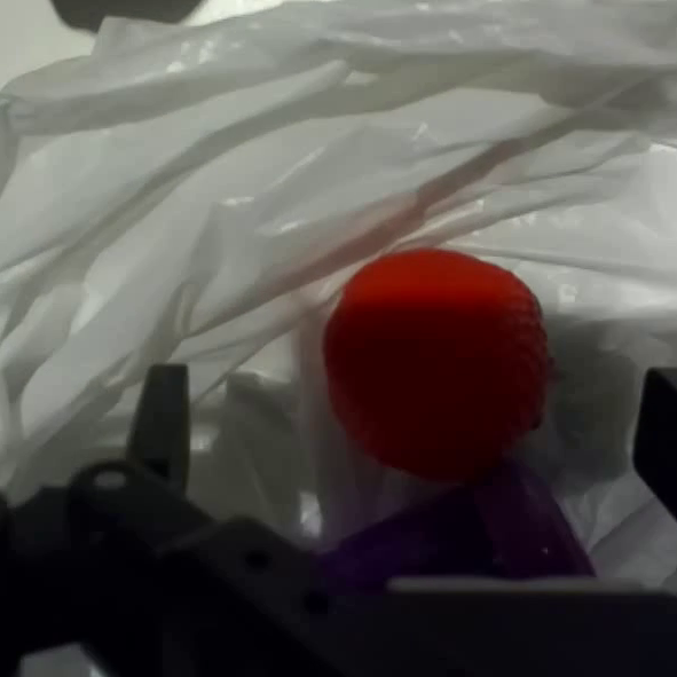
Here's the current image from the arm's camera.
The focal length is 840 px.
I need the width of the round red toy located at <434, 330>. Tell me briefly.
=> Probably around 4.2 cm.
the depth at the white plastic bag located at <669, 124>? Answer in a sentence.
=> The depth is 17.5 cm.
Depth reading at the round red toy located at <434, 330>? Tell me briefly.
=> Roughly 15.3 cm from the viewpoint.
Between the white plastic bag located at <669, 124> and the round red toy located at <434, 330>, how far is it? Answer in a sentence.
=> That's roughly 7.1 cm.
